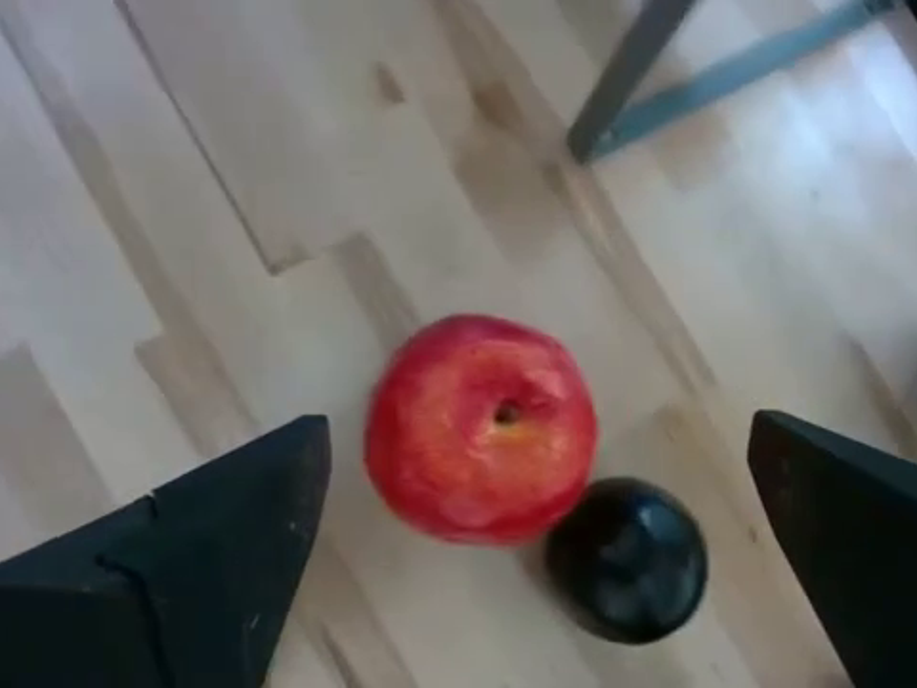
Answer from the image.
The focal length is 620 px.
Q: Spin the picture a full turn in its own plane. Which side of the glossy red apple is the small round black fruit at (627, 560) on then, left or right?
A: Right.
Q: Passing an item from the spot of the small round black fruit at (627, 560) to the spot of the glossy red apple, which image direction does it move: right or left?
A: Left.
